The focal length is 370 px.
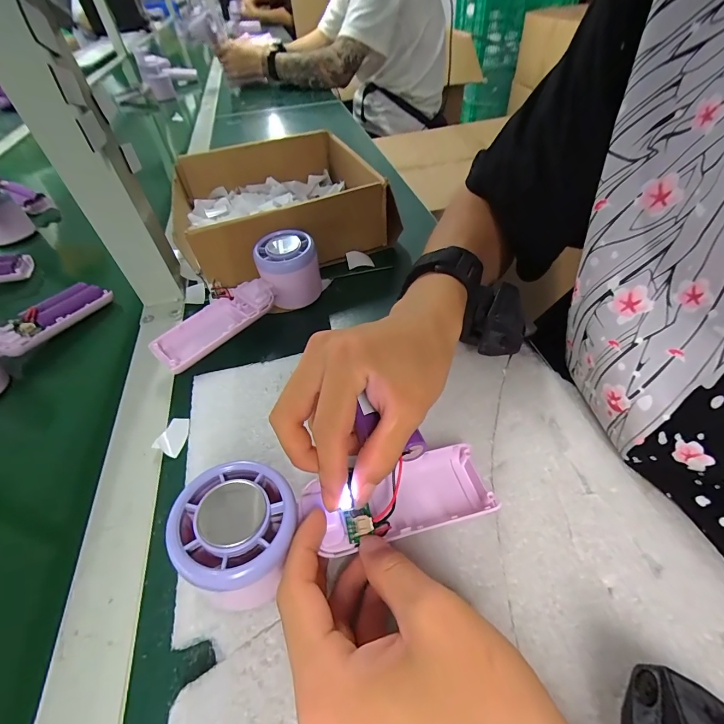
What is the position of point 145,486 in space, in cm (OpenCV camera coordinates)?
(-14.6, 8.4, 24.6)

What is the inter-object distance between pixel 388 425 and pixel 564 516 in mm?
115

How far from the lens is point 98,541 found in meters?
0.224

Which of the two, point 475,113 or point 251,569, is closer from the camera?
point 251,569

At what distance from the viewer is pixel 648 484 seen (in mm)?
214

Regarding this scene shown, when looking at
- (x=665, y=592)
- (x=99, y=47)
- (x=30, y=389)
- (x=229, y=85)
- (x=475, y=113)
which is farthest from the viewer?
(x=475, y=113)

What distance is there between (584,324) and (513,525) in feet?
0.421

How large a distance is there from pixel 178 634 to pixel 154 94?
128.4cm

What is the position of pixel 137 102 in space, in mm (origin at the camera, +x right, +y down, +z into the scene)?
(-626, -724, 1023)

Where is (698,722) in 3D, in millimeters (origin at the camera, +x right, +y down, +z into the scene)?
(113, 121, 123)

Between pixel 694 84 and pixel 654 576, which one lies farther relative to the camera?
pixel 654 576

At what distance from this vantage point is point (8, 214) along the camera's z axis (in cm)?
48.6

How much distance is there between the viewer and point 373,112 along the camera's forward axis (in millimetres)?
1133

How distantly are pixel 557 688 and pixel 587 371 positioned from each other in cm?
16.6

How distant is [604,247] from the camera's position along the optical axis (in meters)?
0.204

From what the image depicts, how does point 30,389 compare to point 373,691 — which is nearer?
point 373,691

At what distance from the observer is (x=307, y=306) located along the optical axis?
1.175 feet

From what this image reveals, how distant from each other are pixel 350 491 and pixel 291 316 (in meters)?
0.210

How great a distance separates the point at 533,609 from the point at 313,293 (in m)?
0.285

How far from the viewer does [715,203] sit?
0.159m

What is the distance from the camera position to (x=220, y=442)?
0.253 meters

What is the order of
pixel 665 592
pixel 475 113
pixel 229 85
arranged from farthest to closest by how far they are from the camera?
1. pixel 475 113
2. pixel 229 85
3. pixel 665 592

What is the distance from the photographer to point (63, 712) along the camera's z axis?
0.566 feet
